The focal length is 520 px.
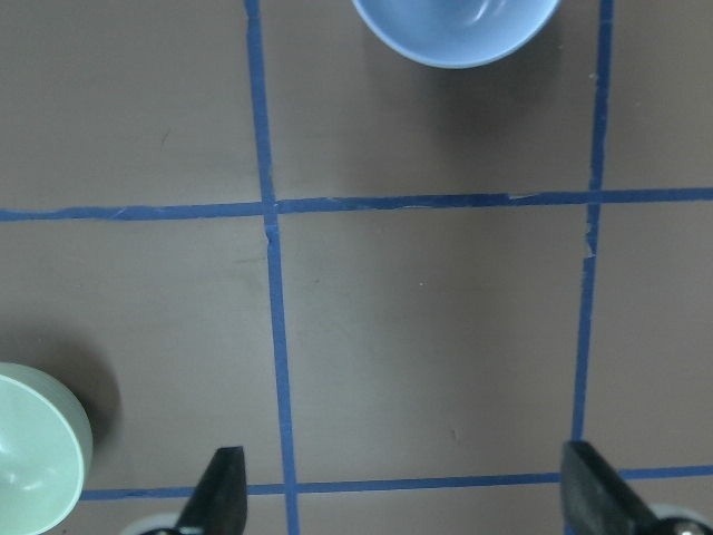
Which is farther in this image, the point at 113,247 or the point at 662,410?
the point at 662,410

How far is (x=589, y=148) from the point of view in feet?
1.234

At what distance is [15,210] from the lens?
0.376 metres

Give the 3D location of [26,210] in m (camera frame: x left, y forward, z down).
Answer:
(0.243, 0.376, -0.044)

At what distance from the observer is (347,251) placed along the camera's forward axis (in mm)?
390

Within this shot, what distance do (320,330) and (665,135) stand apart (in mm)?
294

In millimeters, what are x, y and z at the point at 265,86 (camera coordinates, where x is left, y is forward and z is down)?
(65, 361, -128)

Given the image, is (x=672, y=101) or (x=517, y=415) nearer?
(x=672, y=101)

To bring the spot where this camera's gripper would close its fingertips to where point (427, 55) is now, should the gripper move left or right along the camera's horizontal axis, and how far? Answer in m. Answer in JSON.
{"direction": "right", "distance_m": 0.028}

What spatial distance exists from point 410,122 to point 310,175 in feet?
0.267

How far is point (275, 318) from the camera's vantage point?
40.1 cm

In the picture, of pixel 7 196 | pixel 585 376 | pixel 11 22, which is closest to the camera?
pixel 11 22

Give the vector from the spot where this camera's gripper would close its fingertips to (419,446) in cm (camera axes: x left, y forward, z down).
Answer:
(-3.8, 27.2, 9.0)

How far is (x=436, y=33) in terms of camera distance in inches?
13.60

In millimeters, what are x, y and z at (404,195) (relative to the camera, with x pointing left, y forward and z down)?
(-34, 381, -55)

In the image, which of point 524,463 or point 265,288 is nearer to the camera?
point 265,288

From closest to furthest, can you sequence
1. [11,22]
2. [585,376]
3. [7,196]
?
[11,22]
[7,196]
[585,376]

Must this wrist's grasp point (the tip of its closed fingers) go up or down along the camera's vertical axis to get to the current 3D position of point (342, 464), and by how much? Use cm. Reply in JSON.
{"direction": "down", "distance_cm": 10.6}

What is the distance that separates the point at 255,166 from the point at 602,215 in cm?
26.0

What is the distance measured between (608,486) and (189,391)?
356 mm

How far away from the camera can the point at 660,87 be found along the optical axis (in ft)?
1.204

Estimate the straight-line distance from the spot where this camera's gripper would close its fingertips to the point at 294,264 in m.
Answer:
0.247

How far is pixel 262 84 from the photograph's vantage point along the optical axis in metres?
0.360

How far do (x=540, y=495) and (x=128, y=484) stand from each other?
0.352 metres

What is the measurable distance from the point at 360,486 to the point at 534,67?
0.357 meters

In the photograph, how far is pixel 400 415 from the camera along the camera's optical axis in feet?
1.394

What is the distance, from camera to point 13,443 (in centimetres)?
41.5
